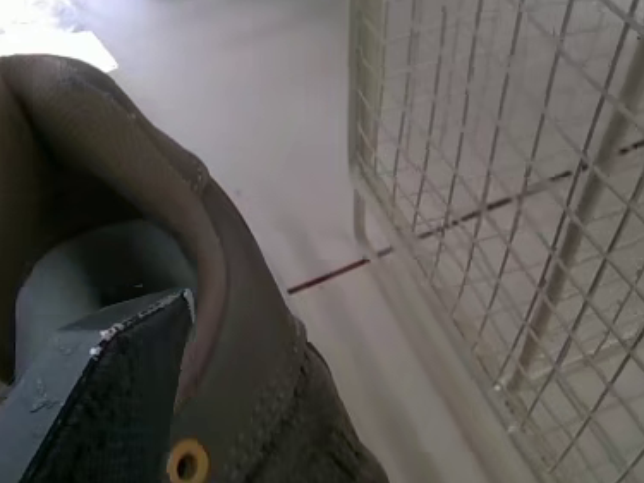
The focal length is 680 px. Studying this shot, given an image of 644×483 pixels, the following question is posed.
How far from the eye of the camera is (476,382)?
0.687 ft

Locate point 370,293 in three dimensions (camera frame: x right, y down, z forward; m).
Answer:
(0.017, 0.018, 0.234)

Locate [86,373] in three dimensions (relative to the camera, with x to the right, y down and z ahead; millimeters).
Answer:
(-24, 14, 70)

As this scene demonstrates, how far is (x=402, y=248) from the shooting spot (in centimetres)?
24.1

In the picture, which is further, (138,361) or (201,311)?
(201,311)

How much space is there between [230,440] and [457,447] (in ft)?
0.330

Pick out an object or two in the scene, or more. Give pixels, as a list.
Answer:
- basket wall (586,103)
- heel collar (71,191)

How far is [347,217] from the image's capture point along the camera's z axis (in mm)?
250

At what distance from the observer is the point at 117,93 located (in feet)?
0.456

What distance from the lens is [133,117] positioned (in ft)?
0.451

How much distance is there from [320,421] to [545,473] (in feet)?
0.295

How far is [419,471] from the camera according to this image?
192mm

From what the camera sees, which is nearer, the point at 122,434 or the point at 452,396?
the point at 122,434

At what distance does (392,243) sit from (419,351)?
0.143 ft

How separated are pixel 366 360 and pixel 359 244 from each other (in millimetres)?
46

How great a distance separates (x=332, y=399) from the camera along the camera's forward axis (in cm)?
14.1

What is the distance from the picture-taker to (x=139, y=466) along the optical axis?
0.265 feet
